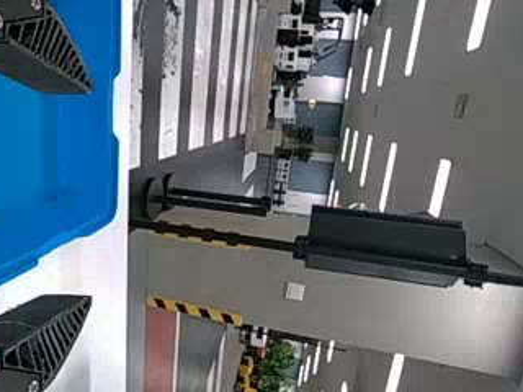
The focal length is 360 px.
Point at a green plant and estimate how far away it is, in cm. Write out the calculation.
Location: (277, 363)
Opposite edges: (259, 366), (291, 366)
Span in pixels = 291 - 259 = 32 px
Real span ≈ 89.9 cm
Distance = focal length · real span / span in pixels = 360 · 89.9 / 32 = 1011.4 cm
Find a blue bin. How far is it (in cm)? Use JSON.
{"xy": [22, 146], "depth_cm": 41.6}
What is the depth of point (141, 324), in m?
2.846
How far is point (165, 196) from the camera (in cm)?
273.3
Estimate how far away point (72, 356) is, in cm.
58.2
